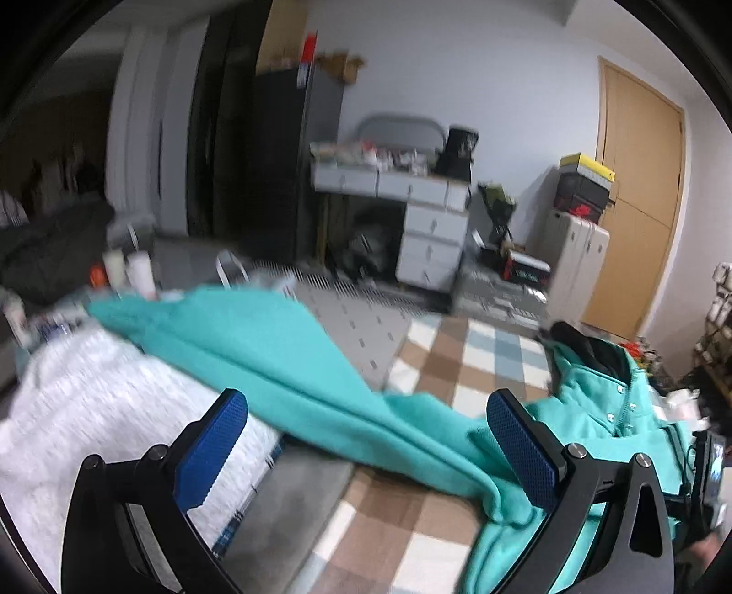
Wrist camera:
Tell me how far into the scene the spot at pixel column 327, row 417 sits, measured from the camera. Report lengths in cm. 18.9 centimeters
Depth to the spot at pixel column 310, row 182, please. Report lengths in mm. 1535 millimeters
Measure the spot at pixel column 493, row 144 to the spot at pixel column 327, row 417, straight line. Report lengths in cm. 184.7 centimeters
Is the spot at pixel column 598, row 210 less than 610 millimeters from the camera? no
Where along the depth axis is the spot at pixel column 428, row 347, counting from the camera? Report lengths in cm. 45.9 centimeters
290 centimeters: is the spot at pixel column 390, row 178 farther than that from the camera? no
